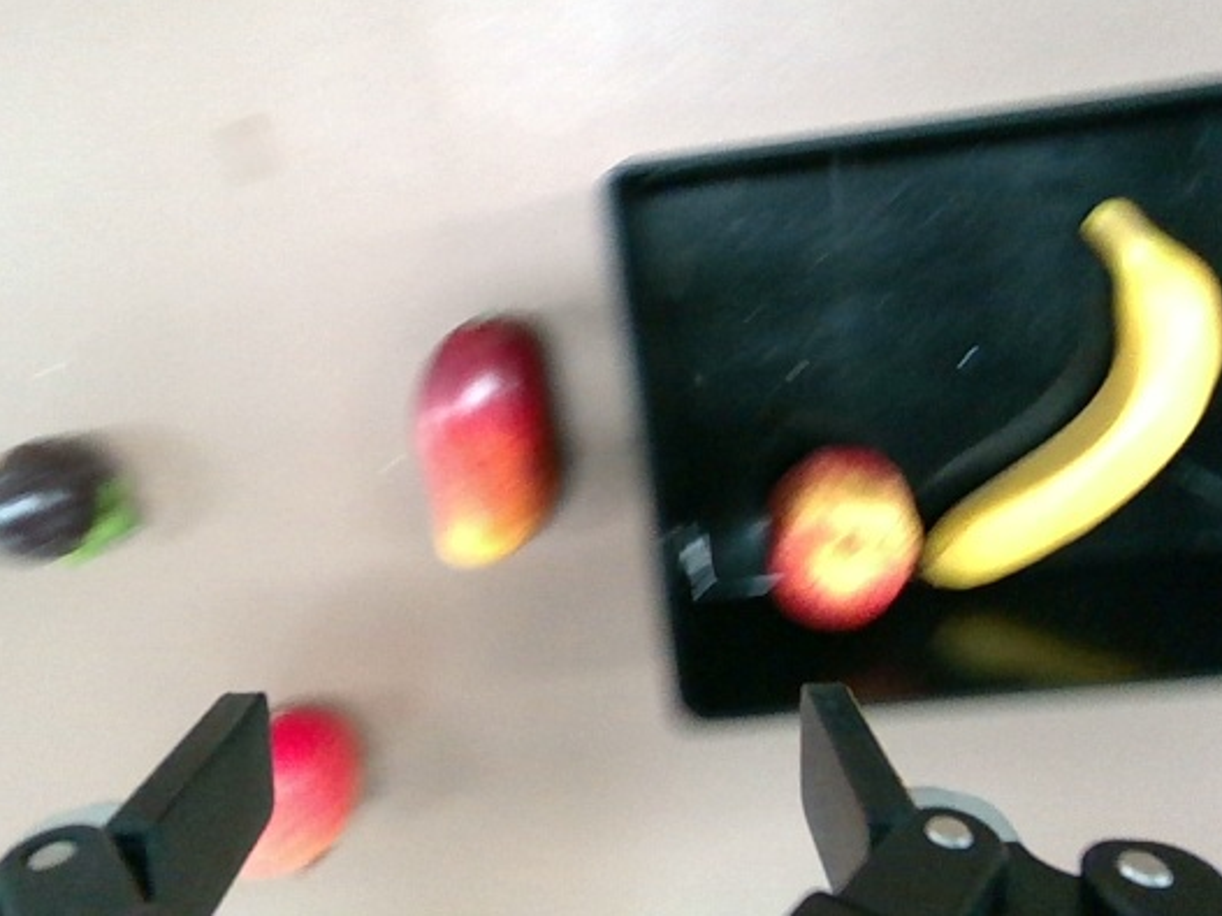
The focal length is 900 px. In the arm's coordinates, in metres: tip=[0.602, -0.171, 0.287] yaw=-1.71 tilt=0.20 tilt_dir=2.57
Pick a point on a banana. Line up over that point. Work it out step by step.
Banana: at (1118, 420)
Spot straight below the gripper: (625, 341)
Offset right in the picture ≈ 0.224 m
Offset up in the picture ≈ -0.029 m
Picture right, in the arm's axes = (cos(yaw), sin(yaw)) = (cos(-1.71), sin(-1.71)) = (-0.139, -0.990)
Picture up, in the arm's axes = (-sin(yaw), cos(yaw)) = (0.990, -0.139)
Move = offset right × picture right + offset up × picture up = 0.224 × (-0.139, -0.990) + (-0.029) × (0.990, -0.139) = (-0.060, -0.218) m
Goal = tip + move = (0.602, -0.171) + (-0.060, -0.218) = (0.542, -0.389) m
Length of the move = √((-0.060)² + (-0.218)²) = 0.226 m
Lined up already (within 0.02 m)? 0.226 ≥ 0.02, so no
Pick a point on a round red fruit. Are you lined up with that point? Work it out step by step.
Round red fruit: at (307, 789)
Spot straight below the gripper: (625, 341)
Offset right in the picture ≈ -0.164 m
Offset up in the picture ≈ -0.224 m
Picture right, in the arm's axes = (cos(yaw), sin(yaw)) = (cos(-1.71), sin(-1.71)) = (-0.139, -0.990)
Picture up, in the arm's axes = (-sin(yaw), cos(yaw)) = (0.990, -0.139)
Move = offset right × picture right + offset up × picture up = -0.164 × (-0.139, -0.990) + (-0.224) × (0.990, -0.139) = (-0.199, 0.193) m
Goal = tip + move = (0.602, -0.171) + (-0.199, 0.193) = (0.403, 0.022) m
Length of the move = √((-0.199)² + 0.193²) = 0.277 m
Lined up (within 0.02 m)? 0.277 ≥ 0.02, so no
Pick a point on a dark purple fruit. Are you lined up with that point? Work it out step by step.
Dark purple fruit: at (52, 499)
Spot straight below the gripper: (625, 341)
Offset right in the picture ≈ -0.279 m
Offset up in the picture ≈ -0.068 m
Picture right, in the arm's axes = (cos(yaw), sin(yaw)) = (cos(-1.71), sin(-1.71)) = (-0.139, -0.990)
Picture up, in the arm's axes = (-sin(yaw), cos(yaw)) = (0.990, -0.139)
Move = offset right × picture right + offset up × picture up = -0.279 × (-0.139, -0.990) + (-0.068) × (0.990, -0.139) = (-0.029, 0.286) m
Goal = tip + move = (0.602, -0.171) + (-0.029, 0.286) = (0.573, 0.115) m
Length of the move = √((-0.029)² + 0.286²) = 0.287 m
Lined up (within 0.02 m)? 0.287 ≥ 0.02, so no
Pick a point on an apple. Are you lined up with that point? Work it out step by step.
Apple: at (847, 539)
Spot straight below the gripper: (625, 341)
Offset right in the picture ≈ 0.102 m
Offset up in the picture ≈ -0.079 m
Picture right, in the arm's axes = (cos(yaw), sin(yaw)) = (cos(-1.71), sin(-1.71)) = (-0.139, -0.990)
Picture up, in the arm's axes = (-sin(yaw), cos(yaw)) = (0.990, -0.139)
Move = offset right × picture right + offset up × picture up = 0.102 × (-0.139, -0.990) + (-0.079) × (0.990, -0.139) = (-0.092, -0.090) m
Goal = tip + move = (0.602, -0.171) + (-0.092, -0.090) = (0.510, -0.261) m
Length of the move = √((-0.092)² + (-0.090)²) = 0.129 m
Lined up (within 0.02 m)? 0.129 ≥ 0.02, so no
